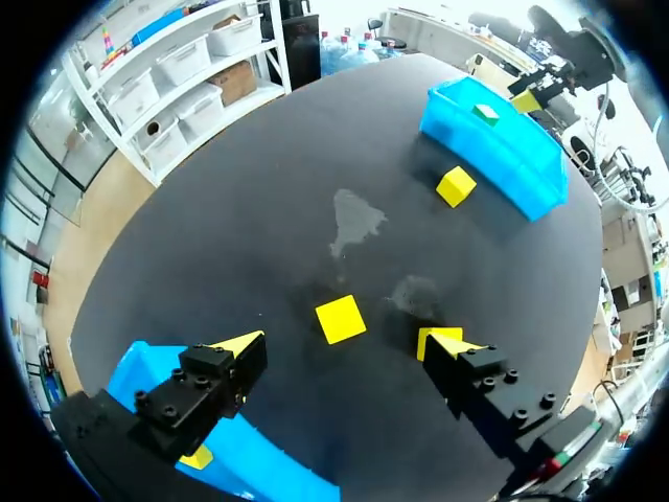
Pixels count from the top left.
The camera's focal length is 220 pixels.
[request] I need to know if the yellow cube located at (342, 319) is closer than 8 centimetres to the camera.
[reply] No.
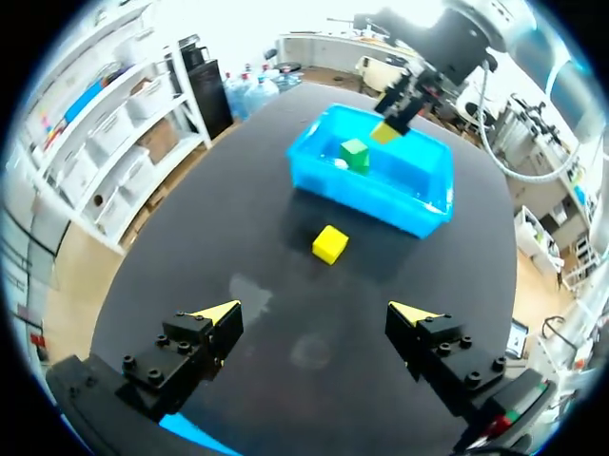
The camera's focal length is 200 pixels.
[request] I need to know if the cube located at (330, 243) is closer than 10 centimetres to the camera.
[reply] No.
